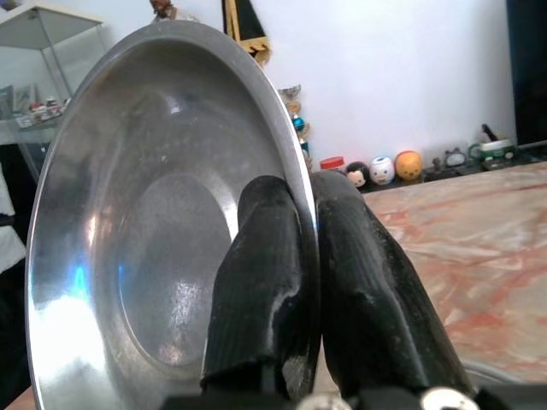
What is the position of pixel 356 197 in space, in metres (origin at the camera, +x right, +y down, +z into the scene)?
(0.019, -0.001, 0.076)

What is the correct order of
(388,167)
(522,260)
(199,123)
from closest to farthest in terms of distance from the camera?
(199,123) → (522,260) → (388,167)

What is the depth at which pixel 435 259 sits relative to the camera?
0.49m

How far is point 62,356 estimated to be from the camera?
0.595ft

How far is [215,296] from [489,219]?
1.999 ft

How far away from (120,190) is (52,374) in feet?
0.33

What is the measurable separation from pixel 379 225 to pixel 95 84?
151 mm

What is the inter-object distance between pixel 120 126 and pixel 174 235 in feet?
0.22

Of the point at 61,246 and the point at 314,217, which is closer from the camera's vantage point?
the point at 314,217

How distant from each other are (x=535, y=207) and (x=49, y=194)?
2.150 ft

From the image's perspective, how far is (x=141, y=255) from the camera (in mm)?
177

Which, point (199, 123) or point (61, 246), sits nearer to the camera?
point (199, 123)

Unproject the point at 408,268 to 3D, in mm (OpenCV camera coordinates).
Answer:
(27, 13, 67)

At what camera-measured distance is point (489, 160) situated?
1.32 metres

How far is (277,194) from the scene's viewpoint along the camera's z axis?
0.249ft

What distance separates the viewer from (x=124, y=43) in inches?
5.45

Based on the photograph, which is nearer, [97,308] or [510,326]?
[97,308]

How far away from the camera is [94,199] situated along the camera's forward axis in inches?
7.77

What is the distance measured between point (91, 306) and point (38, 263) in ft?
0.12

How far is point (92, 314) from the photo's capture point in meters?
0.19

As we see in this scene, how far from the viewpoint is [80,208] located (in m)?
0.20

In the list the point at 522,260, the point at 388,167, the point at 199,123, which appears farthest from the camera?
the point at 388,167

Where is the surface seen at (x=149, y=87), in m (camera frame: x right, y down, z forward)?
(-0.055, -0.051, 0.155)
